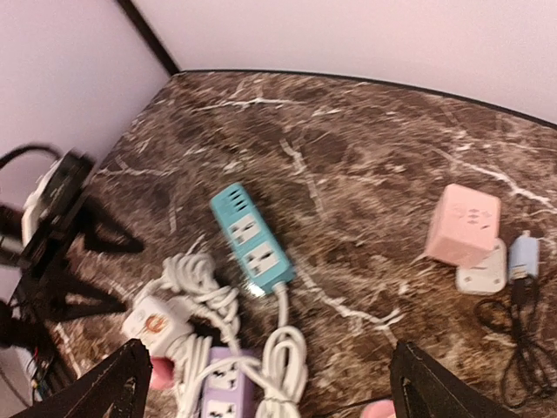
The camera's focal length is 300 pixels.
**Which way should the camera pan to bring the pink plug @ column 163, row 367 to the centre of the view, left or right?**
Left

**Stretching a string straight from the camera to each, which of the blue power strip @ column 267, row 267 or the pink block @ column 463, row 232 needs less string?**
The pink block

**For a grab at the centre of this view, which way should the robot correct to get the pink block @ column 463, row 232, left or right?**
Right

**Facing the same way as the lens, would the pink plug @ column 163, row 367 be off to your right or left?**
Left

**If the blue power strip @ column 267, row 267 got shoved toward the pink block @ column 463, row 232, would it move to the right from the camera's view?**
Yes

